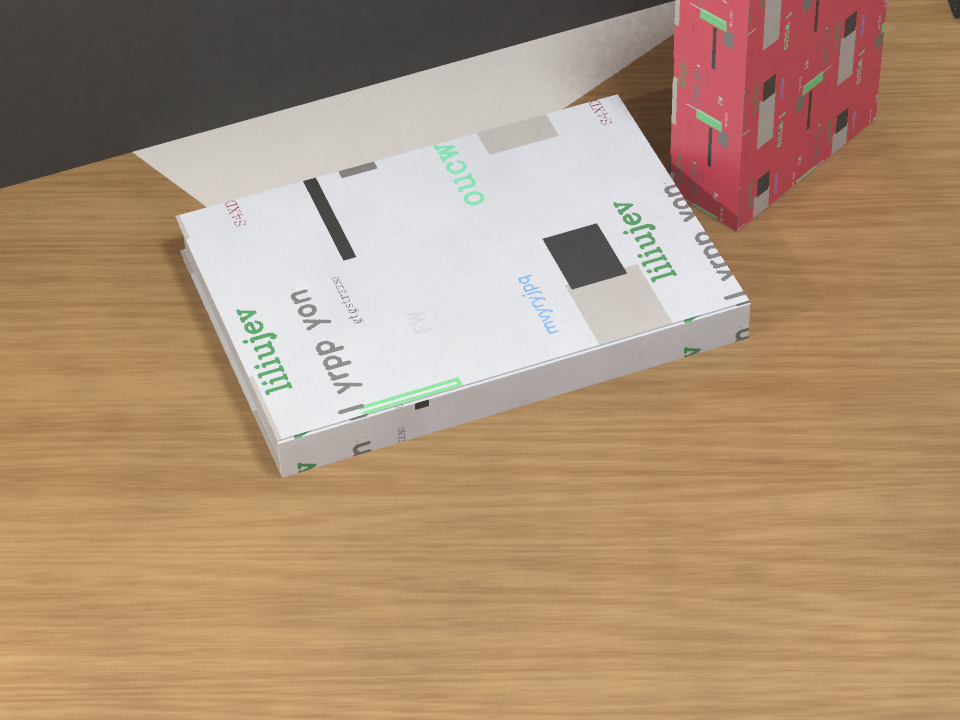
Report the depth value at point <663, 681>. (Unit: inches) Answer in JSON.
Answer: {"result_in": 40.3}
For this image, determine the depth of the book at <457, 282>. (Unit: inches) Answer in JSON.
Answer: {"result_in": 44.7}
Distance from camera to point <233, 115>: does it exceed 100 inches? Answer in JSON.
Answer: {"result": false}
